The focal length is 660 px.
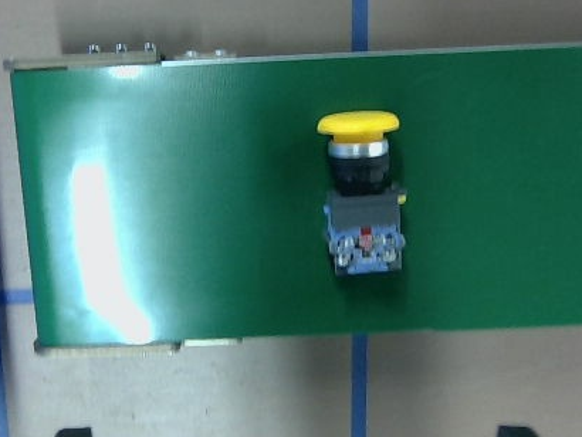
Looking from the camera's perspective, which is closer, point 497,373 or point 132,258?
point 132,258

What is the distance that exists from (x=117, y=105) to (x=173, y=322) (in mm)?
119

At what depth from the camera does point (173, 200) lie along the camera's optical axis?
34.2 centimetres

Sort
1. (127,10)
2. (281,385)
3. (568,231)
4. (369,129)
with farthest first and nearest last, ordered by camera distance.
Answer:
(281,385)
(127,10)
(568,231)
(369,129)

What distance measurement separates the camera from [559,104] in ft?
1.126

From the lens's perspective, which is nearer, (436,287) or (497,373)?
(436,287)

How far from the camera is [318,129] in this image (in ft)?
1.108

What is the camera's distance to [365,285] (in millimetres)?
355

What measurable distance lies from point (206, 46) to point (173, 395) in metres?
0.228

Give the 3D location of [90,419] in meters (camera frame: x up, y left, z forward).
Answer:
(-0.135, 0.134, 0.436)

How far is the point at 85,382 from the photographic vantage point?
0.431 metres

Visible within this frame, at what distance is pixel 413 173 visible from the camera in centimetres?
34.6

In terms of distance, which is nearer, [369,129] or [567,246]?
[369,129]

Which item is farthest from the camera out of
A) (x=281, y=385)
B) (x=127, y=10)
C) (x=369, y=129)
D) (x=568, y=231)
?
(x=281, y=385)

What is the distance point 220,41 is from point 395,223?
157mm

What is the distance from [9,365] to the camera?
42.6 cm

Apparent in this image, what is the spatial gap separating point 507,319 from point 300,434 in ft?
0.541

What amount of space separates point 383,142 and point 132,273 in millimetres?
148

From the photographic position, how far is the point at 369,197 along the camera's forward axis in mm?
335

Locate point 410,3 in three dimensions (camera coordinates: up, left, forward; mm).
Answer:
(129, -72, 398)

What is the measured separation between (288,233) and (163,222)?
0.217 feet

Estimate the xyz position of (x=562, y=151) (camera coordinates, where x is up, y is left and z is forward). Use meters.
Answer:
(0.035, -0.139, 0.348)

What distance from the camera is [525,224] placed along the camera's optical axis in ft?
1.160
